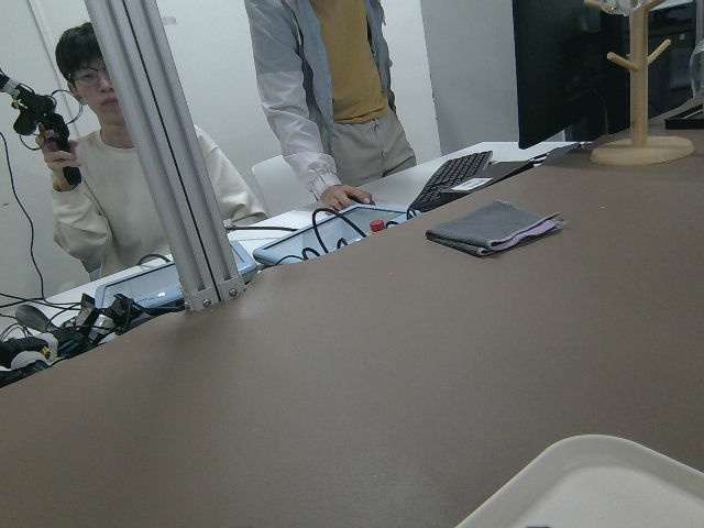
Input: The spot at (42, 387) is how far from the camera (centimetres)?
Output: 50.4 cm
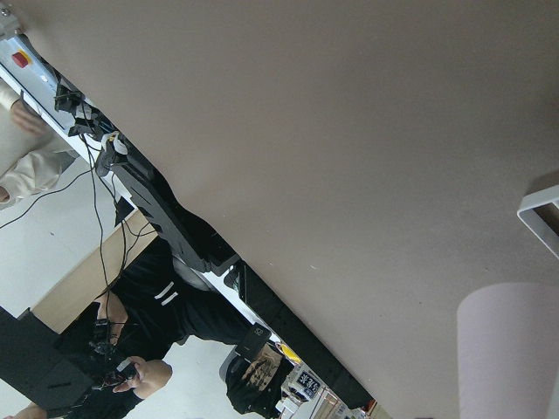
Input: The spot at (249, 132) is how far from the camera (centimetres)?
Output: 40.8 cm
